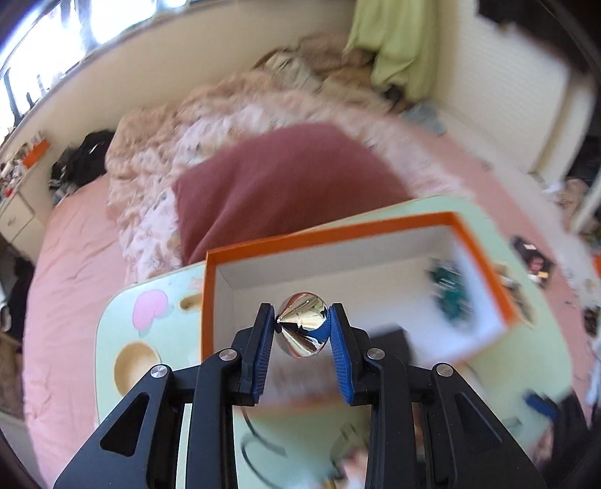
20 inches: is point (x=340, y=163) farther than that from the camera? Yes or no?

No.

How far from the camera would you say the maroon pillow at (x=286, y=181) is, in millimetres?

288 millimetres.

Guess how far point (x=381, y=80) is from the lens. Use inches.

27 inches.

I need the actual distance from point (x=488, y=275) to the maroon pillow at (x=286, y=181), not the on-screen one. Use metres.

0.25 metres.

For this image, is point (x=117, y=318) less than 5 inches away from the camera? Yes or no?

No.

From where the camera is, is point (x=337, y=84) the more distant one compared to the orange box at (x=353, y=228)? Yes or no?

Yes.

